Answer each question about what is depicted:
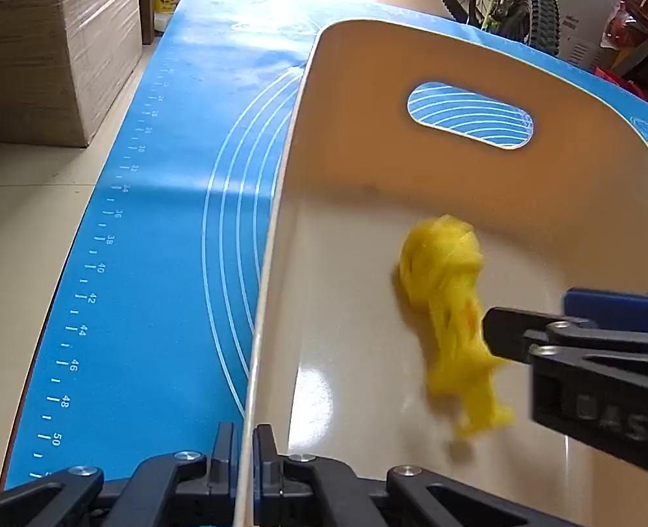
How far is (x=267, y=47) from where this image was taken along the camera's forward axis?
0.41 m

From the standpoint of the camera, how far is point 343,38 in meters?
0.23

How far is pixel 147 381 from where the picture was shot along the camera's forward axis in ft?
0.72

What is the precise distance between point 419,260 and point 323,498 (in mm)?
195

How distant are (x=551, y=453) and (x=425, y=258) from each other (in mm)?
131

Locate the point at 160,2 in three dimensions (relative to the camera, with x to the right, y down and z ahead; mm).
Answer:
(-422, -742, 1160)

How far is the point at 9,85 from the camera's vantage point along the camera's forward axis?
0.76 metres

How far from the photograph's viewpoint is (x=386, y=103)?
0.26 m

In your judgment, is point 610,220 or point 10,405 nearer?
point 610,220

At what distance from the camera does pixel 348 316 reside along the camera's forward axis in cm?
25.8

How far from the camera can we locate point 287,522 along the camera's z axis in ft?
0.29

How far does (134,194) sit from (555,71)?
51.6cm

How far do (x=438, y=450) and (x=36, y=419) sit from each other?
0.20 meters

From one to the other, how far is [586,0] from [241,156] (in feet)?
4.70

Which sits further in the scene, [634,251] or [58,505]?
[634,251]

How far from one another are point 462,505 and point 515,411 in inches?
7.64

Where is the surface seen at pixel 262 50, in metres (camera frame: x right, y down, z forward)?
(-0.048, -0.191, 0.401)

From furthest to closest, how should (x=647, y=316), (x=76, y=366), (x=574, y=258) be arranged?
(x=574, y=258) → (x=76, y=366) → (x=647, y=316)

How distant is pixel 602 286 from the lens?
0.26 m

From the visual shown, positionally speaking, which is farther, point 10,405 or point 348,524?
point 10,405

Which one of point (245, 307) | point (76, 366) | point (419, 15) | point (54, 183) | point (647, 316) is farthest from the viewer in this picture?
point (54, 183)

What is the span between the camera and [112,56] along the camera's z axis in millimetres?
920

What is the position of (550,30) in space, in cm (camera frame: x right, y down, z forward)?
(34.3, -34.7, 60.2)
